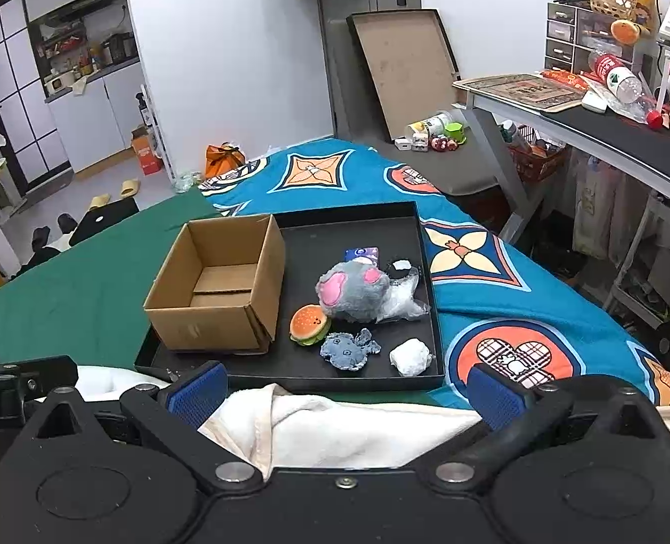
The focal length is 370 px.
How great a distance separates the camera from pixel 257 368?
17.41 inches

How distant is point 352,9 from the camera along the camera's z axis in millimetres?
1294

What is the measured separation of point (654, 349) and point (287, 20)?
1848 mm

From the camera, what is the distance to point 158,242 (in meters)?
0.709

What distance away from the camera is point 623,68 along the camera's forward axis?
419mm

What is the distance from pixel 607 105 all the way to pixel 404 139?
22.65 inches

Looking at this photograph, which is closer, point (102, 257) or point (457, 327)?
point (457, 327)

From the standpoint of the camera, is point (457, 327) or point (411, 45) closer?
point (457, 327)

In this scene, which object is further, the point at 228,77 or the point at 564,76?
the point at 228,77

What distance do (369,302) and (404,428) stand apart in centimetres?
15.8

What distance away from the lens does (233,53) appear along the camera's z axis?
145.2cm

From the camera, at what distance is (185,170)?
1650 millimetres

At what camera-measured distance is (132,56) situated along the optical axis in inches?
83.35

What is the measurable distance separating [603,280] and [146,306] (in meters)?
0.908

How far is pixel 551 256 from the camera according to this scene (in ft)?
2.567

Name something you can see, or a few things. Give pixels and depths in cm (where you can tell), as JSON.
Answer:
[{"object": "small blue packet", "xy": [361, 253]}, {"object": "white wad", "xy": [411, 356], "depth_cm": 40.5}, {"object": "empty cardboard box", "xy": [218, 285], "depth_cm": 55.2}, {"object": "blue fabric toy", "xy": [348, 348], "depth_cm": 43.2}, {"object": "clear plastic bag", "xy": [403, 300]}, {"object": "black tray", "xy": [296, 380], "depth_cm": 40.2}]

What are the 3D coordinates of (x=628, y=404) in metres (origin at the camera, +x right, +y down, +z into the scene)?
(0.071, 0.032, 0.066)

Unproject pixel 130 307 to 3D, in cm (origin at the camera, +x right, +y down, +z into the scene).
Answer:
(-34.8, 5.9, 56.9)
